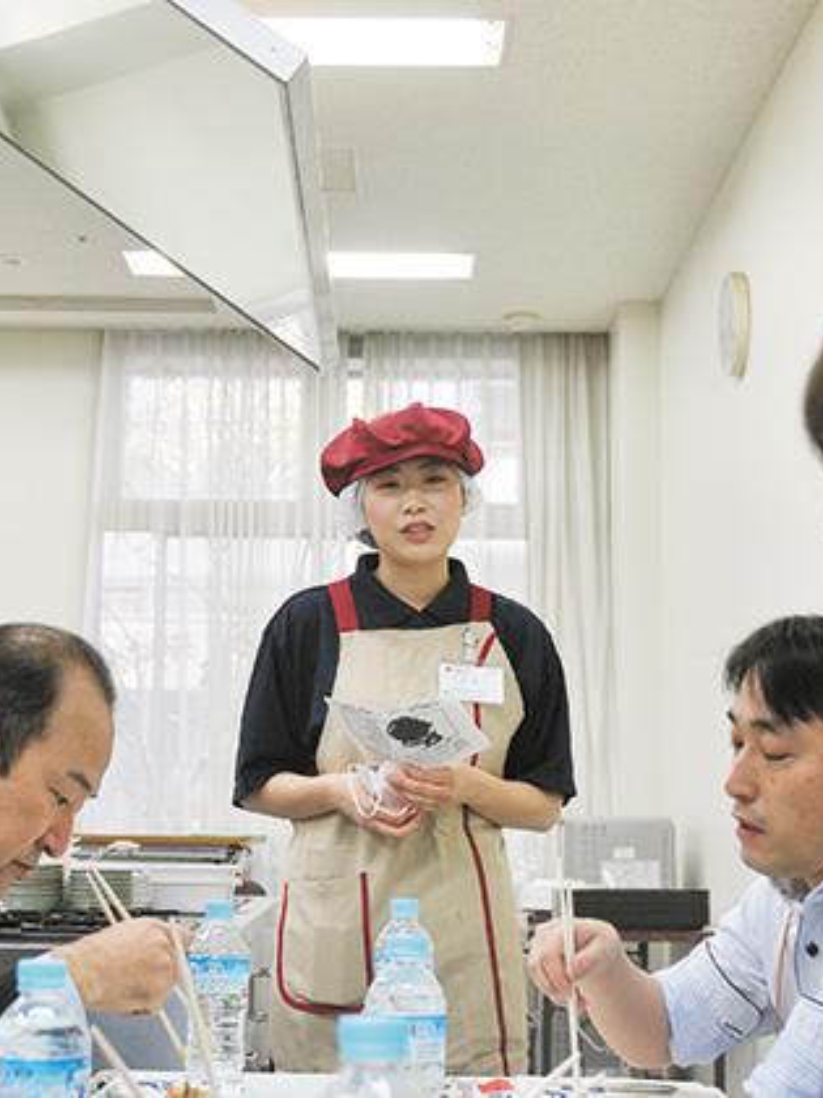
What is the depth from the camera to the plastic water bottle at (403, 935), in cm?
211.5
